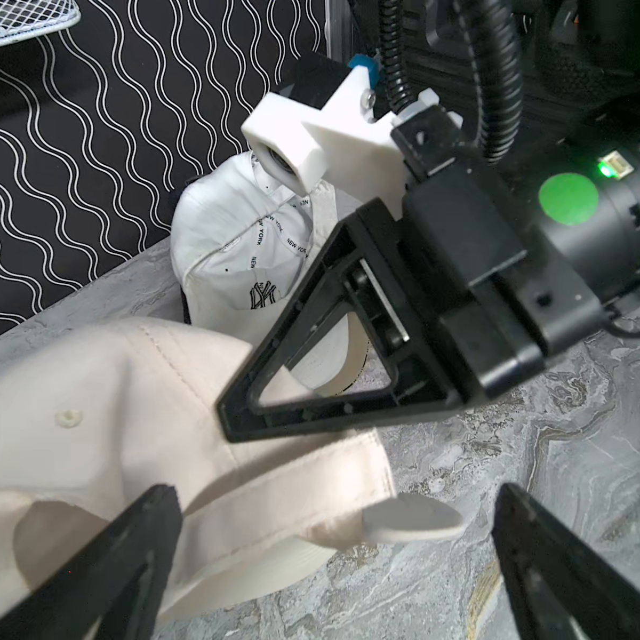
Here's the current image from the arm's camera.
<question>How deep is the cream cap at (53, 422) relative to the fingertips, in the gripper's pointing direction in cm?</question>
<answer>About 3.5cm along the axis.</answer>
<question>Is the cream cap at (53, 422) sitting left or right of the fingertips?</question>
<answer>For the cream cap at (53, 422), it's left.</answer>
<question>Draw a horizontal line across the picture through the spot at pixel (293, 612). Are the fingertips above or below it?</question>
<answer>The fingertips appear above the spot at pixel (293, 612) in the picture.</answer>
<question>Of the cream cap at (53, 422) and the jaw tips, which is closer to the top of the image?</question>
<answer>The cream cap at (53, 422) is nearer the top of the image than the jaw tips.</answer>
